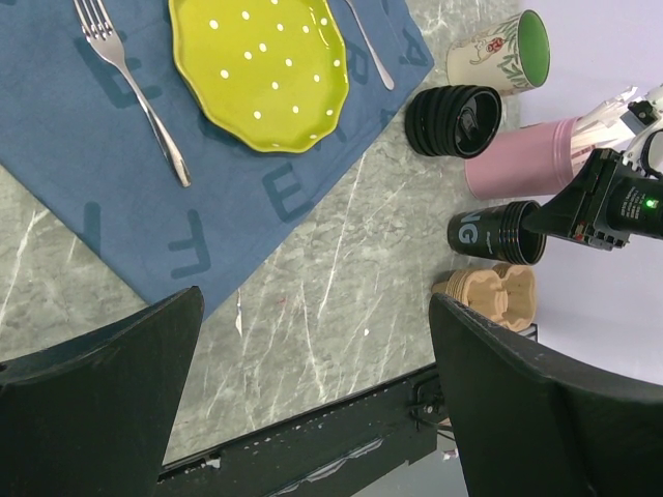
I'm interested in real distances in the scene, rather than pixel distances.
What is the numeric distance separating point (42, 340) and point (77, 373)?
0.281m

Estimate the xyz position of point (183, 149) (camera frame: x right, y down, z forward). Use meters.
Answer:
(-0.129, -0.090, 0.357)

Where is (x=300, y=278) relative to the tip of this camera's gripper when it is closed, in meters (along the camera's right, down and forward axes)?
(-0.026, 0.012, 0.299)

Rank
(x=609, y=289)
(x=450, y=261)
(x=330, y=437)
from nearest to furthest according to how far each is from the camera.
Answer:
(x=330, y=437) < (x=450, y=261) < (x=609, y=289)

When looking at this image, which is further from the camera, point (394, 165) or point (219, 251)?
point (394, 165)

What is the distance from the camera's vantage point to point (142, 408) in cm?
10.3

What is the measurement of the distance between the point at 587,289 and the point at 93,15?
0.828 meters

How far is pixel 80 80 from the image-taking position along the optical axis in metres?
0.304

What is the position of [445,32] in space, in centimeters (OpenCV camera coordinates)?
(17.6, -33.2, 61.0)

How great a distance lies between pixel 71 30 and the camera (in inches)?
11.84

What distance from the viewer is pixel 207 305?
37.0 cm

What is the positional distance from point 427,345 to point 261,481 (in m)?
0.296

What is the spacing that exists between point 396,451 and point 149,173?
46.9 centimetres

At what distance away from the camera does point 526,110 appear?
0.796 metres

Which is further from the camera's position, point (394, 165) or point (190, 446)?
point (394, 165)

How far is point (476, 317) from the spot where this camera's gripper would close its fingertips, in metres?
0.059

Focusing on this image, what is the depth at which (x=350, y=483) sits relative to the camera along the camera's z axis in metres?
0.498

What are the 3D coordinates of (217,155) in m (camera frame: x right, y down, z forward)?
(-0.105, -0.089, 0.377)

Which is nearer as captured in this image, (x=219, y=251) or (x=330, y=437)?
(x=219, y=251)

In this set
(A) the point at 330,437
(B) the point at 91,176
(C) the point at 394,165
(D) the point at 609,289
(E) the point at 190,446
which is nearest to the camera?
(B) the point at 91,176

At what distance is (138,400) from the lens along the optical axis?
0.332 ft

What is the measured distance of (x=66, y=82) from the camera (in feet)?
0.981

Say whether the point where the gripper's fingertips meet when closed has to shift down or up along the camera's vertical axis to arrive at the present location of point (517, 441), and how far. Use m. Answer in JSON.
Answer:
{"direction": "down", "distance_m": 0.020}

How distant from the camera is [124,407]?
0.094m

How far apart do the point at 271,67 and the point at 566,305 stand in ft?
2.283

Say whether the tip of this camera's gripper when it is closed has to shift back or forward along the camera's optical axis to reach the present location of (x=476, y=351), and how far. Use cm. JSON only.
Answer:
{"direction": "back", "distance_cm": 4.8}

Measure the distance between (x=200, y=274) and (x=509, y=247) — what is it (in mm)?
390
